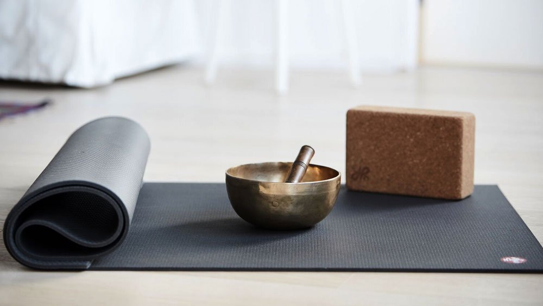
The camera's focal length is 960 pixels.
As for the cork yoga block and the rolled up yoga mat located at (x=81, y=198), the farther away is the cork yoga block.
Out of the brass singing bowl and the cork yoga block, the one that is bigger in person is the cork yoga block.
The distance between the lens and the brass singing bowl is 1.51 meters.
